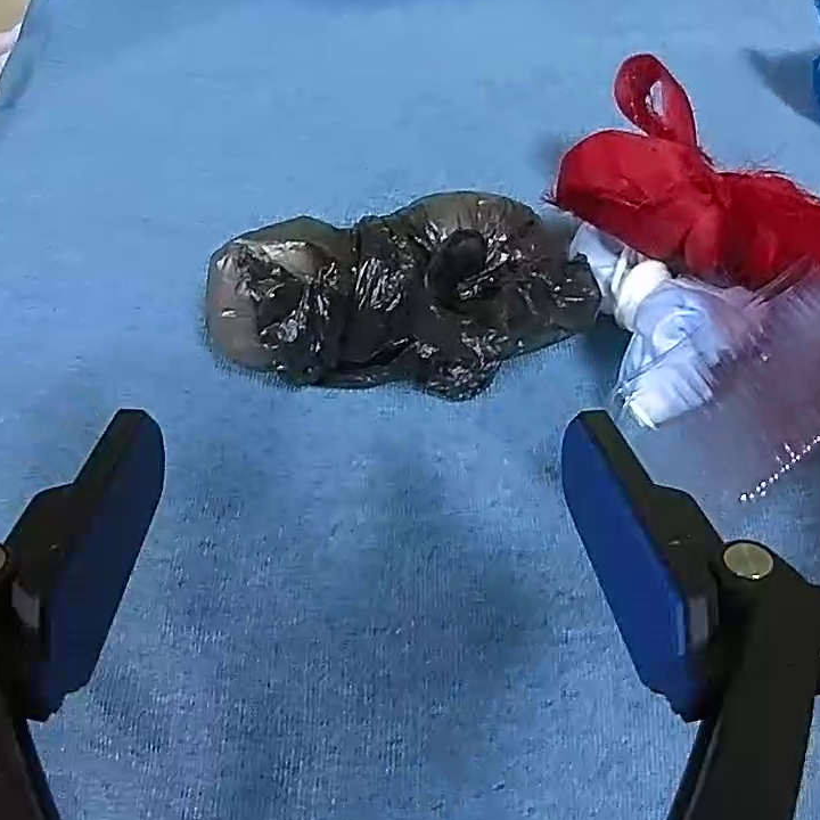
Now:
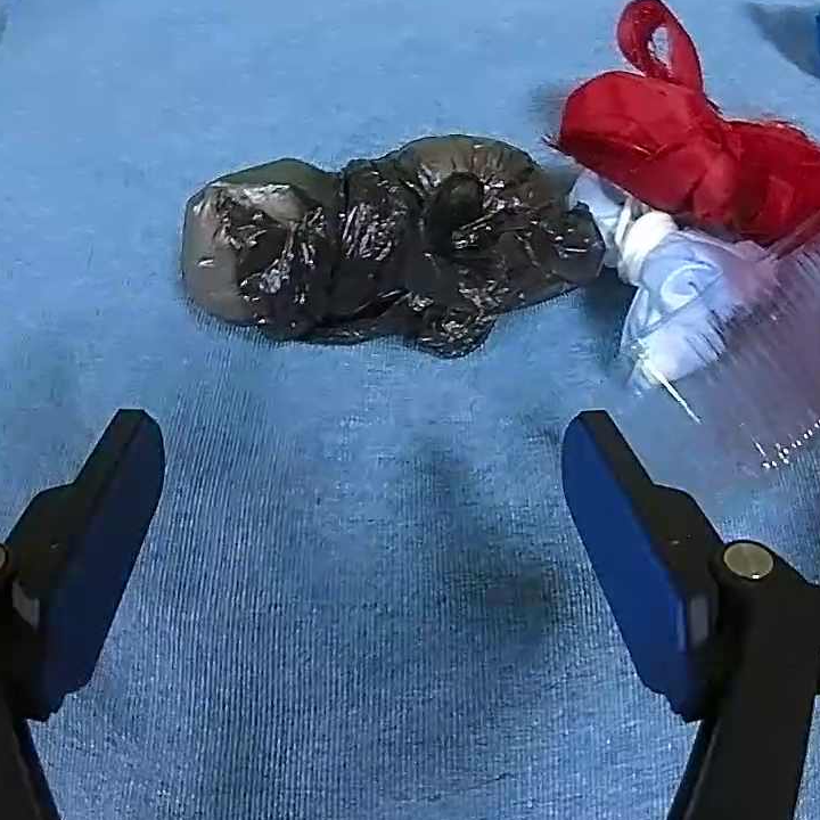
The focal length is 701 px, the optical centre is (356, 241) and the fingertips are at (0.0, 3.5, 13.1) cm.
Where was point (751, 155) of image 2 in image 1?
[739, 205]
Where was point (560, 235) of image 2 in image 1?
[559, 285]
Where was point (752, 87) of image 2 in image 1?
[749, 133]
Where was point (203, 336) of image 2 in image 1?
[225, 381]
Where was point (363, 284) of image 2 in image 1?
[374, 333]
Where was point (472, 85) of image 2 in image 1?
[483, 136]
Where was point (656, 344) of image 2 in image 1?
[647, 385]
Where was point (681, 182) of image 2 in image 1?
[672, 233]
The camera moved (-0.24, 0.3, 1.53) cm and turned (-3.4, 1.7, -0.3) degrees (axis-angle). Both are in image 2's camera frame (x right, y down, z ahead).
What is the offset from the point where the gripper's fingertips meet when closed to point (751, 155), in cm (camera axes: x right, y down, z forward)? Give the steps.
Same point in image 1: (739, 205)
Lens distortion: too large to triangulate
Estimated depth ~ 17.8 cm
Right of the camera ~ 11.4 cm
Down from the camera ~ -2.5 cm
Offset = (right, down, depth) - fingertips = (11.4, -2.5, 17.8) - (0.0, 3.5, 13.1) = (11.4, -6.0, 4.7) cm
Between the fingers? no
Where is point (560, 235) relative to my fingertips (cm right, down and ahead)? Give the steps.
Same point in image 1: (559, 285)
Lens distortion: small
Corrected for the turn = (559, 285) rotated by (3.4, -1.7, 0.3) degrees = (536, 244)
Shift in x = 536 - 560 = -24 px
Pixels from centre = 536 - 356 = 180 px
Depth = (focal length * move right - pixels from centre * move ahead) / shift = (701 * (-0.24) - 180 * 1.53) / (-24) = (-168.24 - 275.4) / (-24) = -443.64 / (-24) = 18.5 cm
Right of the camera = (x - centre x) * depth / focal length = (560 - 356) * 18.5 / 701 = 5.4 cm
Down from the camera = (y - centre y) * depth / focal length = (235 - 241) * 18.5 / 701 = -0.2 cm
Offset = (right, down, depth) - fingertips = (5.4, -0.2, 18.5) - (0.0, 3.5, 13.1) = (5.4, -3.7, 5.4) cm
Between the fingers? no
